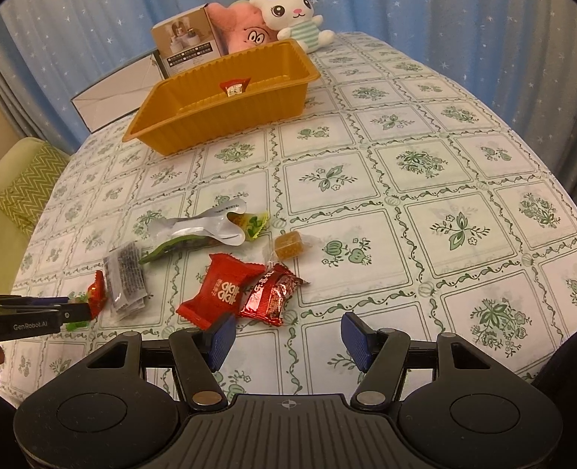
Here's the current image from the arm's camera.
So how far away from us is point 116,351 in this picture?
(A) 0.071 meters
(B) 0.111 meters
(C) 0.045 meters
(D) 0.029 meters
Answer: A
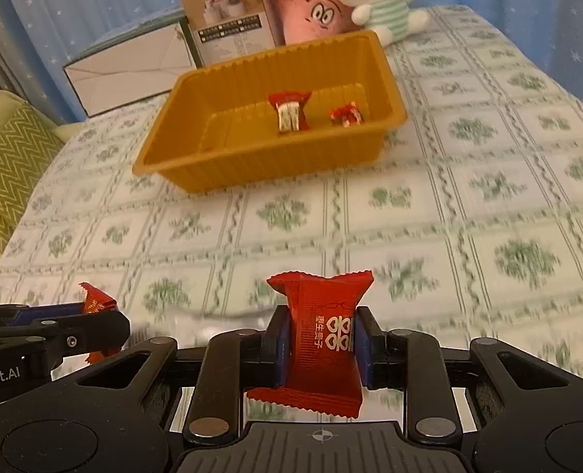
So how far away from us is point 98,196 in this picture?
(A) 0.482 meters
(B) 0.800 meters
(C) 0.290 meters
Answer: A
